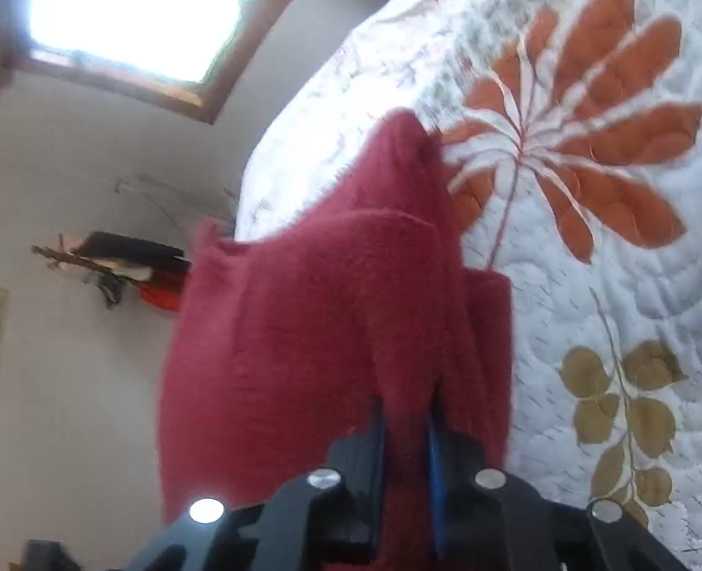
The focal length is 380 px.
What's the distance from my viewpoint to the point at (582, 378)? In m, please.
Approx. 0.118m.
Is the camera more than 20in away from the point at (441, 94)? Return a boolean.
False
